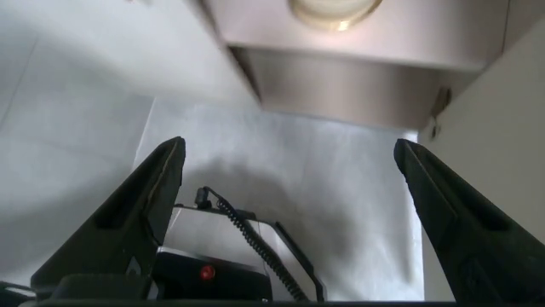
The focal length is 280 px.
Operator: What depth would a depth sensor at the camera report for the surface at <326, 176>? I need it in centimeters.
Robot: 76
Operator: What's the range from the camera to the surface at <27, 119>? I need it in centimeters.
Robot: 59
Operator: how about the surface at <48, 141>, is it farther than 37 cm from the camera
(yes/no)
Robot: yes
Operator: Distance of the surface at <161, 19> from the lens? I need it in centimeters.
Robot: 38
